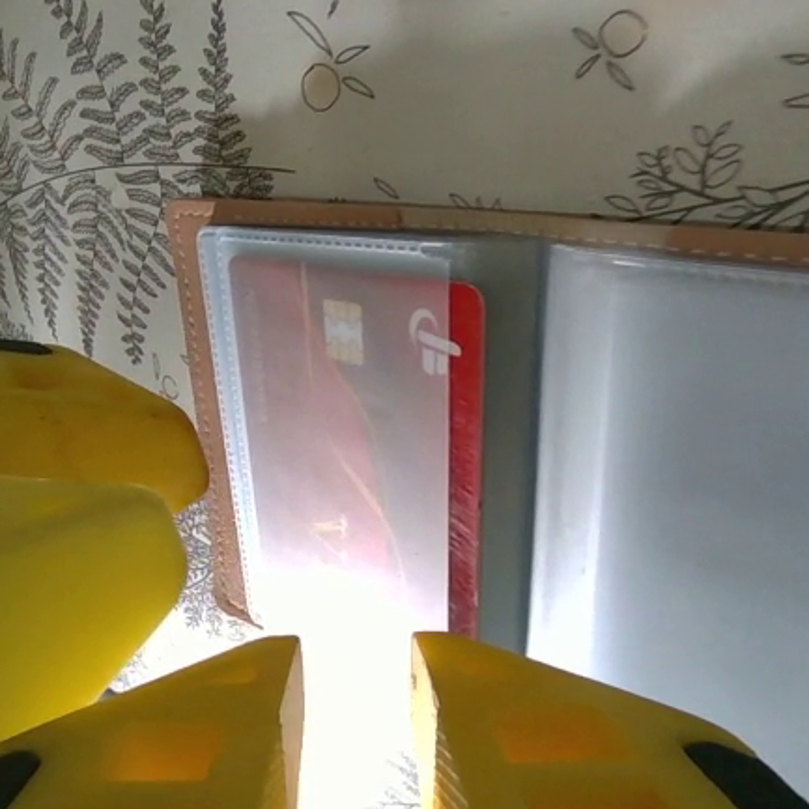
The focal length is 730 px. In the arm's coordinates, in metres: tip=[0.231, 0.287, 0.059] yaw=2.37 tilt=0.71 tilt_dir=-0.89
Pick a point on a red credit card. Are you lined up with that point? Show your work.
Red credit card: at (363, 383)
Spot straight below the gripper: (502, 545)
Error right in the image: about -0.028 m
Error up in the image: about 0.022 m
Image right, in the arm's axes = (cos(yaw), sin(yaw)) = (cos(2.37), sin(2.37)) = (-0.717, 0.697)
Image up, in the arm's axes = (-sin(yaw), cos(yaw)) = (-0.697, -0.717)
Move = error right * image right + error up * image up = -0.028 * (-0.717, 0.697) + 0.022 * (-0.697, -0.717) = (0.005, -0.035) m
Target = tip + move = (0.231, 0.287) + (0.005, -0.035) = (0.236, 0.252) m
Distance to move = sqrt(0.005^2 + (-0.035)^2) = 0.035 m
Lined up (within 0.02 m)? 0.035 >= 0.02, so no
